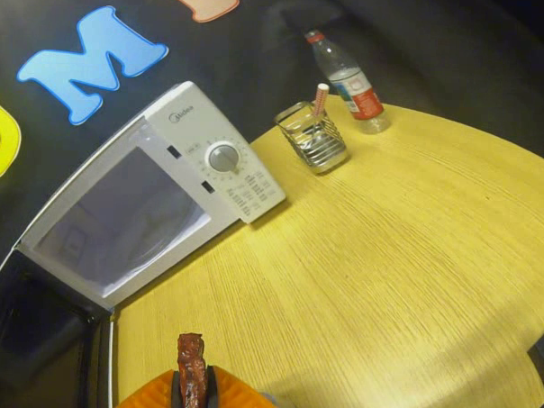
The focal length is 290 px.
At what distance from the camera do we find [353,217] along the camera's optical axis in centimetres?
36.5

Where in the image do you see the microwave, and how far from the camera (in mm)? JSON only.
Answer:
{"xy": [158, 190], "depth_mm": 404}

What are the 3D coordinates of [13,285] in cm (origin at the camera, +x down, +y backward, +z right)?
(11.5, -27.6, -35.0)

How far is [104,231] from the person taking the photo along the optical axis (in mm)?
406

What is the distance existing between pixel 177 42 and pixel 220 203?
23.04 inches

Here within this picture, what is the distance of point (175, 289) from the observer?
1.403 ft

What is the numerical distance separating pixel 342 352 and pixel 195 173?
12.00 inches

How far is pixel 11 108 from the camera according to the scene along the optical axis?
555 millimetres

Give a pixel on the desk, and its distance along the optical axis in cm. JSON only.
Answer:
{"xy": [375, 280], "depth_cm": 27.7}

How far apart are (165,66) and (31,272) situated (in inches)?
26.16

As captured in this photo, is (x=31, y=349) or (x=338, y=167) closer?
(x=31, y=349)

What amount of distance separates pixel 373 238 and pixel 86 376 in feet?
1.37

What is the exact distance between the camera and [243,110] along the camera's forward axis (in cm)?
78.1

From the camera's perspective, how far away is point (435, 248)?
0.877 feet

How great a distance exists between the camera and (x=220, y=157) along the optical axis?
36.1 cm

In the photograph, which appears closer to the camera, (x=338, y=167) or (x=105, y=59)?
(x=338, y=167)

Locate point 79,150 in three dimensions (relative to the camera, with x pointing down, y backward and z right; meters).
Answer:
(-0.196, -0.686, -0.514)

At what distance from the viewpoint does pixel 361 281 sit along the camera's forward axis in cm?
28.4

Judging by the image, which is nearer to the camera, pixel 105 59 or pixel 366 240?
pixel 366 240
